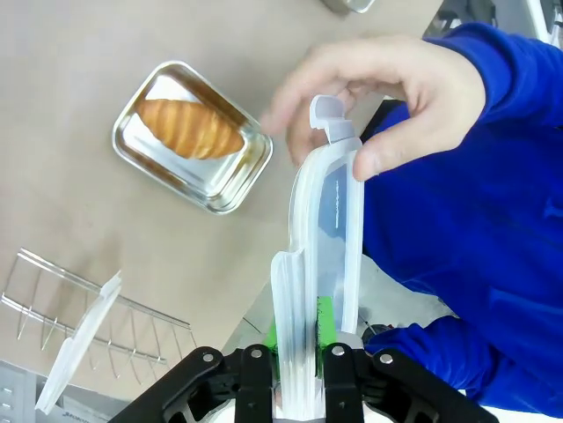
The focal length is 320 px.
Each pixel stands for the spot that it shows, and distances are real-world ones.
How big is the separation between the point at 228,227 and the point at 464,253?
1.133 feet

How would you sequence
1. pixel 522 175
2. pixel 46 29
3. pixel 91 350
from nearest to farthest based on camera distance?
pixel 46 29, pixel 522 175, pixel 91 350

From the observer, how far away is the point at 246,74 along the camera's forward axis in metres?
0.410

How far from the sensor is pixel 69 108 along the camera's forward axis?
1.016 ft

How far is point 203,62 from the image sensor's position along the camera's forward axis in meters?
0.375

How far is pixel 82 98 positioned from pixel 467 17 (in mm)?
2015

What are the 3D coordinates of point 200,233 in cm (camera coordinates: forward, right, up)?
(45.7, -12.0, -1.9)

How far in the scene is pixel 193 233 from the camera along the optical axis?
45.2 cm

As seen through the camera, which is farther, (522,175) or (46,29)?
(522,175)

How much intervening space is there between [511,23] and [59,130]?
8.528 ft

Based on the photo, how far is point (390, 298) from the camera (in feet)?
7.942

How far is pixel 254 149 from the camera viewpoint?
43.7 cm

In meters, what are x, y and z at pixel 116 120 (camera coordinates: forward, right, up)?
(0.345, -0.206, 0.124)

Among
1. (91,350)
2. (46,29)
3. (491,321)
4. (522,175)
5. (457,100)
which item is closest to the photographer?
(457,100)

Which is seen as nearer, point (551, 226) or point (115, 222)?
point (551, 226)

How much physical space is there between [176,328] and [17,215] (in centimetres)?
30.6

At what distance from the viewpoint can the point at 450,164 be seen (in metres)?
0.411

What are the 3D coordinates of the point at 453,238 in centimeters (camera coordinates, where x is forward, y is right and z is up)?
(40.0, 23.9, -2.5)

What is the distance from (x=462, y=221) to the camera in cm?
39.0

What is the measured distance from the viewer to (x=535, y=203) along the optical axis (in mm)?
304

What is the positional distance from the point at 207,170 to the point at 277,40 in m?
0.215

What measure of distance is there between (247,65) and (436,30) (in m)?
2.009

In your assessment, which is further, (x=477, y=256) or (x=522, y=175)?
(x=477, y=256)
